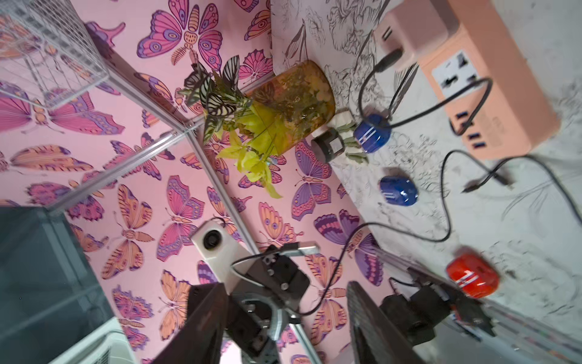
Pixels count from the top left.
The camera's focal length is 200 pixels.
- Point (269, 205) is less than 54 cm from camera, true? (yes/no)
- no
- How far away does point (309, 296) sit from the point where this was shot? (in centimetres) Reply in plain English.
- Measured from the camera, point (309, 296) is 77.7 cm away.
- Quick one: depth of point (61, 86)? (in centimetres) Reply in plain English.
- The range from the camera to point (61, 86) is 43.5 cm.
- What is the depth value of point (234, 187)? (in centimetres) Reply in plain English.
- The depth of point (234, 187) is 80.4 cm.
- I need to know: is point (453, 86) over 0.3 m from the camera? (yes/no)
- no
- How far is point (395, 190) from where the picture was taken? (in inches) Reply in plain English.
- The distance from the camera to point (395, 190) is 14.6 in.
